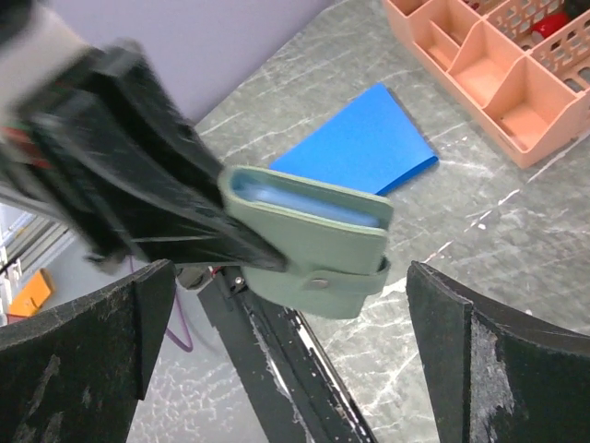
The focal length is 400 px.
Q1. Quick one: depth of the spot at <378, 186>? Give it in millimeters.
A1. About 553 millimeters

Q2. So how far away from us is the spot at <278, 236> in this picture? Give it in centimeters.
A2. About 19.1 centimeters

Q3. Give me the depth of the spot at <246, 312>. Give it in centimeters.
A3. About 58.9 centimeters

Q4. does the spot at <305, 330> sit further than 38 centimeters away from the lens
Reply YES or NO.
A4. YES

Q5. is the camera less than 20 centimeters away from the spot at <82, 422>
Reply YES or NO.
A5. YES

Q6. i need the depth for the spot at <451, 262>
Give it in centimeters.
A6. About 48.9 centimeters

